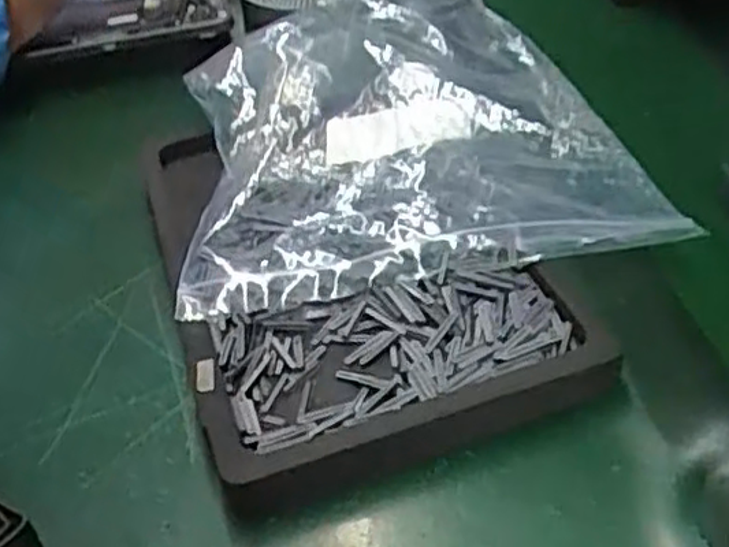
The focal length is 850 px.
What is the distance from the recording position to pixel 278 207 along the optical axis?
1.325ft

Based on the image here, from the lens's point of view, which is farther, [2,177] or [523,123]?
[2,177]

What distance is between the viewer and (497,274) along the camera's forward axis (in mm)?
354

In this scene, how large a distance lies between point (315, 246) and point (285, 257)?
1.5cm

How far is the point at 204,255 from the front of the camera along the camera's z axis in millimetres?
368

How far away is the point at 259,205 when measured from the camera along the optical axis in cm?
40.5

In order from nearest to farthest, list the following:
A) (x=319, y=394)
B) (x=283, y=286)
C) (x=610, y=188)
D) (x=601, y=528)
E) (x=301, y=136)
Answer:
(x=601, y=528), (x=319, y=394), (x=283, y=286), (x=610, y=188), (x=301, y=136)

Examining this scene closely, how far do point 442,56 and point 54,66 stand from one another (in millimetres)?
248

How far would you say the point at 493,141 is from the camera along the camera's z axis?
1.362 feet

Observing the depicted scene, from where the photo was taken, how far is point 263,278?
0.358m

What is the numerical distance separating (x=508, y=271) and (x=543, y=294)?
0.062 ft

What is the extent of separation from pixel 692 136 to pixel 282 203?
0.607m

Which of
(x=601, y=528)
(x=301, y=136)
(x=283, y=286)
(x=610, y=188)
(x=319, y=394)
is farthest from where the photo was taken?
(x=301, y=136)

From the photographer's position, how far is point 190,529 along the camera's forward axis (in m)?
0.298

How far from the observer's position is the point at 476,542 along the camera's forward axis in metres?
0.281

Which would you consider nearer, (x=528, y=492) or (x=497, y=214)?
(x=528, y=492)

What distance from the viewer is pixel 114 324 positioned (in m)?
0.387

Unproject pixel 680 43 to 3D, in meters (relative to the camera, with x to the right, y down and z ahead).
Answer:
(0.269, -0.196, 0.719)

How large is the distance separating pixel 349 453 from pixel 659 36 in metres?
0.561

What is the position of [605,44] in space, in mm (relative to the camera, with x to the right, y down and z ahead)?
(215, -205, 755)

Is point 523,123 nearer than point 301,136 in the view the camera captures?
Yes

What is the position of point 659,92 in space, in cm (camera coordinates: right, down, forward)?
(28.4, -17.4, 81.0)

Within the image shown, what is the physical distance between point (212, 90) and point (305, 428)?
217 mm
